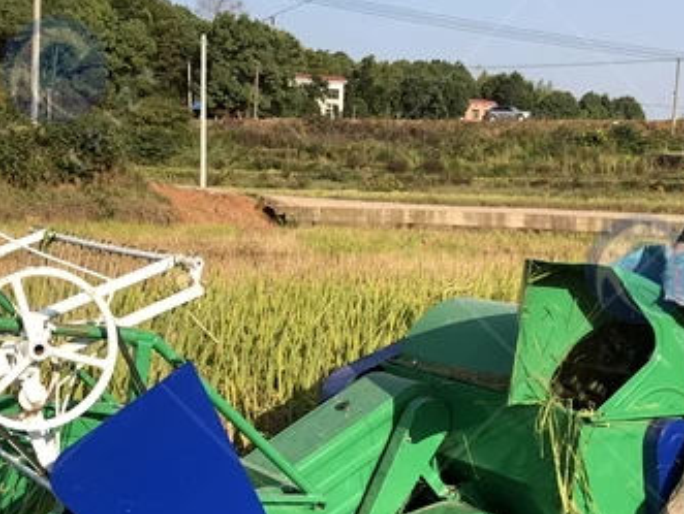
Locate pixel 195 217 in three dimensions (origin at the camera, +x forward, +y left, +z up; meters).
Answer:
(25.53, 3.38, 0.88)

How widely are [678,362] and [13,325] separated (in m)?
1.68

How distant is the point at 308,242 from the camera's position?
55.2ft

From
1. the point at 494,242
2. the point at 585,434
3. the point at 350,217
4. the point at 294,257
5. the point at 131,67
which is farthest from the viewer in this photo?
the point at 131,67

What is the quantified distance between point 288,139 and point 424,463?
46.5 meters

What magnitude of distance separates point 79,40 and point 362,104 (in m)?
27.8

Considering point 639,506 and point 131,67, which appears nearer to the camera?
point 639,506

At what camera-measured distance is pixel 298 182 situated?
40836 millimetres

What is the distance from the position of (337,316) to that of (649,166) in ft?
127

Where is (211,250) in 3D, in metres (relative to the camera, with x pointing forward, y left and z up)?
(15.35, 1.81, 0.07)

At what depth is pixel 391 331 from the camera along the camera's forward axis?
20.0 ft

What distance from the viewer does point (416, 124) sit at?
2072 inches

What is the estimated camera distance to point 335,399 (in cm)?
318

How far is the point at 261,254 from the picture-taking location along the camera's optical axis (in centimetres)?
1394

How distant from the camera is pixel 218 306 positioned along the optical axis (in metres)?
6.23

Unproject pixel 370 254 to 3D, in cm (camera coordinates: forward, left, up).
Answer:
(1350, -35, 2)

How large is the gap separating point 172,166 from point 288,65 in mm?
22546

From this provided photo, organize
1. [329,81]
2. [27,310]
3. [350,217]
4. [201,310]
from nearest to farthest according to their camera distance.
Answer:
[27,310] → [201,310] → [350,217] → [329,81]

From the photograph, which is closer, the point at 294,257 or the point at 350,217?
the point at 294,257

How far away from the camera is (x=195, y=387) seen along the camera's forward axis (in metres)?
2.16

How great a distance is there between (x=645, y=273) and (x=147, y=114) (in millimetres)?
44493

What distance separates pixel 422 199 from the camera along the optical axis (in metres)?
33.5
